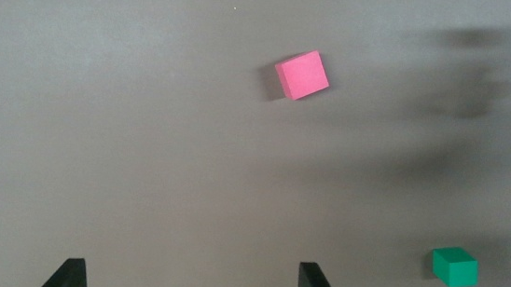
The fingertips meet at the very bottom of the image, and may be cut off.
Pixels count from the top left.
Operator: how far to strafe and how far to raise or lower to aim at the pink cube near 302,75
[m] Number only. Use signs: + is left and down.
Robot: [-0.143, -0.134]
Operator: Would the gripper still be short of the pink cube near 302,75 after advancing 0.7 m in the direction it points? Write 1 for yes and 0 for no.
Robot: 0
